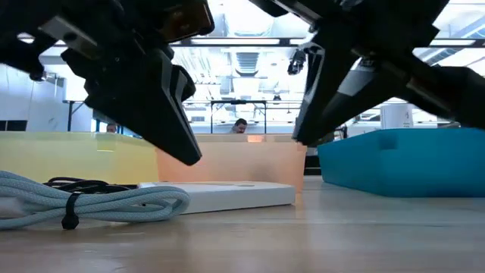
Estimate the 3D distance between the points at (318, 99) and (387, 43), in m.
0.053
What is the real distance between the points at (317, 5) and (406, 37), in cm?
5.8
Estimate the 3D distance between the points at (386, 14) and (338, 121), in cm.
6.8
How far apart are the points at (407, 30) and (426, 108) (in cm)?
9.4
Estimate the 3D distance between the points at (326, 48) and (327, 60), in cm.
0.7
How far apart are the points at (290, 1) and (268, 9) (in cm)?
3.1
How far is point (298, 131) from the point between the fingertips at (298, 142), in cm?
1.4
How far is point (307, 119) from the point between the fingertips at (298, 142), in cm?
2.5
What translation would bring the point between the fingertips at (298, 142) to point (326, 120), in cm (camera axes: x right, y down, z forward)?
1.5, -1.5, -2.1
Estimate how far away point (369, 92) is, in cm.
15.6
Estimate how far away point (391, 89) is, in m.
0.152
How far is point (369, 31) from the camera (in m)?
0.152
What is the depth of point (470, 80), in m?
0.146
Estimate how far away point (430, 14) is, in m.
0.142
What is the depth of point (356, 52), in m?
0.231
